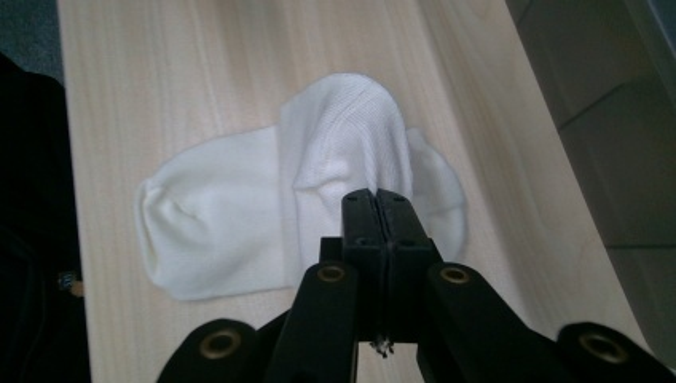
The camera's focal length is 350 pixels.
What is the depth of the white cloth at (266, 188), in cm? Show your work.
Real span ≈ 15.5 cm
Edge pixels: (134, 210), (442, 159)
Span in the image = sqrt((442 - 134)^2 + (210 - 159)^2) = 312 px
Distance from the camera = focal length * real span / span in the image = 350 * 15.5 / 312 = 17.4 cm
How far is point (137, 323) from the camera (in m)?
0.170
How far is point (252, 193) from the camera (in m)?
0.172
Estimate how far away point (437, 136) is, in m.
0.175
